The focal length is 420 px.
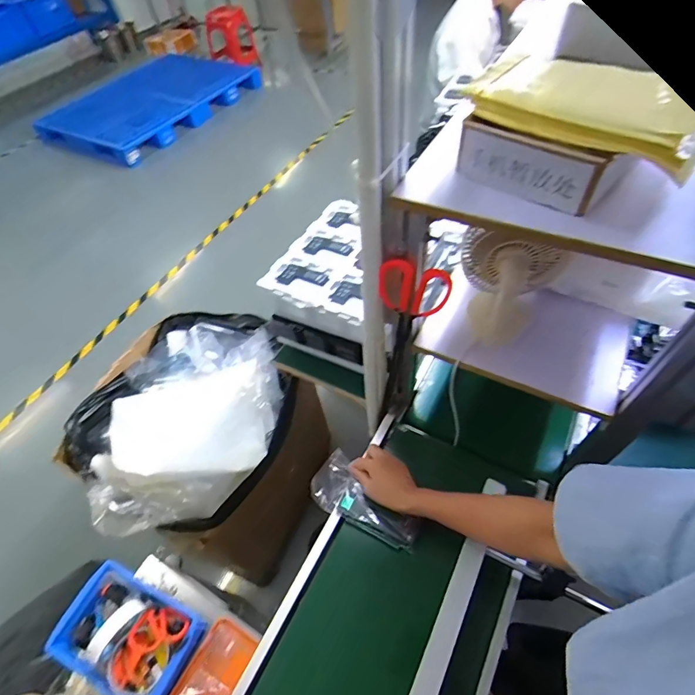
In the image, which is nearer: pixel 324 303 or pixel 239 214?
pixel 324 303

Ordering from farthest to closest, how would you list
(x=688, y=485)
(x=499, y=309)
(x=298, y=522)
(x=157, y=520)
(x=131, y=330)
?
(x=131, y=330) > (x=298, y=522) > (x=157, y=520) > (x=499, y=309) > (x=688, y=485)

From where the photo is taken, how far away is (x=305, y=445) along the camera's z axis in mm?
1303

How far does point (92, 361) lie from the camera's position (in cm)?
193.0

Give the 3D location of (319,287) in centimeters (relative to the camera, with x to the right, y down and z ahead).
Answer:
(-5.4, -11.6, 80.6)

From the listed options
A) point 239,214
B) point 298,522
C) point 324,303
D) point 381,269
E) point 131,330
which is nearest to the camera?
point 381,269

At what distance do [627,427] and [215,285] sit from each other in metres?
2.243

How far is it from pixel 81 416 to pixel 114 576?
0.561 m

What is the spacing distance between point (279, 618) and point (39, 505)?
1684 mm

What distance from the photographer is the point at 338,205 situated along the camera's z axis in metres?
0.948

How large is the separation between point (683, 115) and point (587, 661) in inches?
20.84

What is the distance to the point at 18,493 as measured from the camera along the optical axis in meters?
1.729

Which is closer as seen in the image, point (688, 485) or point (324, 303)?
point (688, 485)

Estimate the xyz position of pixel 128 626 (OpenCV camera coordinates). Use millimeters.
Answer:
(-334, 425, 633)

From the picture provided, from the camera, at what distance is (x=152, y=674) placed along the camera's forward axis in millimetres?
624

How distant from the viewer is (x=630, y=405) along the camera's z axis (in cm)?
54.7

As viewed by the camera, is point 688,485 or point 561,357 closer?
point 688,485

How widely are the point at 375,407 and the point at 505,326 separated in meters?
0.305

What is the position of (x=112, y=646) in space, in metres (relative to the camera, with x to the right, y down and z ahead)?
(-0.350, 0.446, 0.619)

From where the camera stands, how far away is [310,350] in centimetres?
94.9

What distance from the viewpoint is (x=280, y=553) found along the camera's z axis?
53.87 inches

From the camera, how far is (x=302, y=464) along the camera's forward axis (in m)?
1.297

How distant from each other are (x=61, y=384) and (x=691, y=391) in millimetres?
2179
